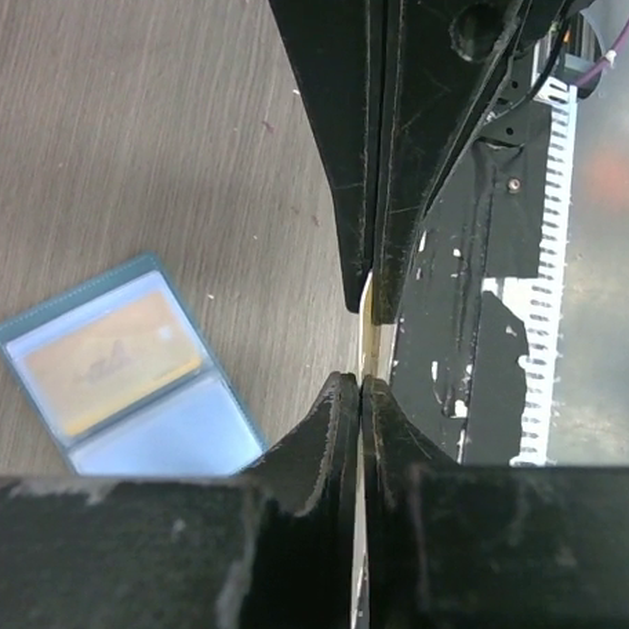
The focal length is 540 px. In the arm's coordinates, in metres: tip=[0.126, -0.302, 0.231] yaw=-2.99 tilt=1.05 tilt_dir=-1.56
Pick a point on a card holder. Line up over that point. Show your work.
Card holder: pixel (117, 371)
Where the gripper would land: (282, 392)
Error right in the picture: about -0.099 m
Error up in the picture: about 0.011 m
Picture right, in the arm's axes = (cos(yaw), sin(yaw)) = (cos(-2.99), sin(-2.99)) = (-0.989, -0.151)
Picture up, in the arm's axes = (-sin(yaw), cos(yaw)) = (0.151, -0.989)
Move = error right * picture right + error up * picture up = -0.099 * (-0.989, -0.151) + 0.011 * (0.151, -0.989) = (0.100, 0.004) m
Target = tip + move = (0.126, -0.302) + (0.100, 0.004) = (0.226, -0.298) m
Length of the move = sqrt(0.100^2 + 0.004^2) = 0.100 m
Already lined up (within 0.02 m)? 0.100 >= 0.02, so no
